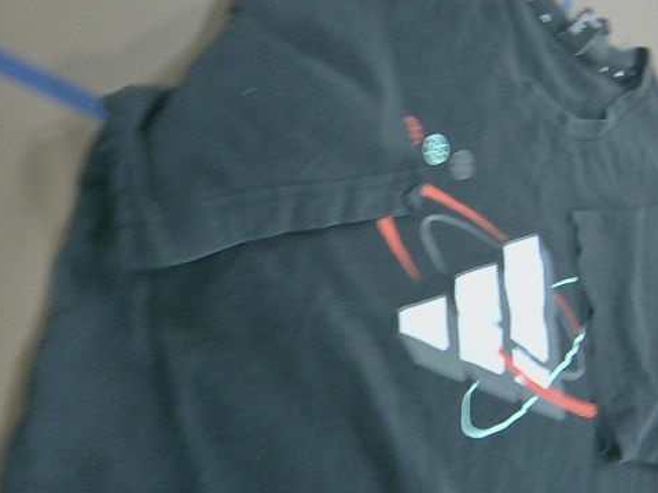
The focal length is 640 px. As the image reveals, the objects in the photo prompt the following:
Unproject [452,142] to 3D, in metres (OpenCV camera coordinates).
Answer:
(0.075, -0.063, 0.397)

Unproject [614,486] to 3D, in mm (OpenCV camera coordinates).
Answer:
(208, 175, 467)

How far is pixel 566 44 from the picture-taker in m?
0.472

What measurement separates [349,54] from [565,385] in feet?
0.881

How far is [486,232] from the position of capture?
410 millimetres

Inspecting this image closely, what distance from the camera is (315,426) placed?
1.046 ft

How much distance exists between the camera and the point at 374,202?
35.6 cm

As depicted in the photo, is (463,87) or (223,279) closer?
(223,279)

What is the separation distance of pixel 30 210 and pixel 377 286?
18.2 cm

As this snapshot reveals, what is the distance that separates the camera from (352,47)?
35.2 centimetres

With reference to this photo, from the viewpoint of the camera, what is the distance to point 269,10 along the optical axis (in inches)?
12.35

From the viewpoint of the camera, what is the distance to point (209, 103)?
0.293 meters

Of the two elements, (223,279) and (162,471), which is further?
(223,279)

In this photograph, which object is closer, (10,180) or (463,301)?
(10,180)

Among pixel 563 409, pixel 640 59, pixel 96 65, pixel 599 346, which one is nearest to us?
pixel 96 65

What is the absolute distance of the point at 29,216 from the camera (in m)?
0.247

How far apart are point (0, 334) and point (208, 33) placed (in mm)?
163

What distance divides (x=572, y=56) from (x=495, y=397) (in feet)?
0.828

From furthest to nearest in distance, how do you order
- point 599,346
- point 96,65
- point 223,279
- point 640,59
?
point 640,59 > point 599,346 > point 223,279 > point 96,65

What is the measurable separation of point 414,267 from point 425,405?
0.262 feet

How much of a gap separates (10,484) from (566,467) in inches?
13.91

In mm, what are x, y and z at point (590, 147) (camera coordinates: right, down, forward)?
(191, -72, 482)

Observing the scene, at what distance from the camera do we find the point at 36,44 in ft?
0.836
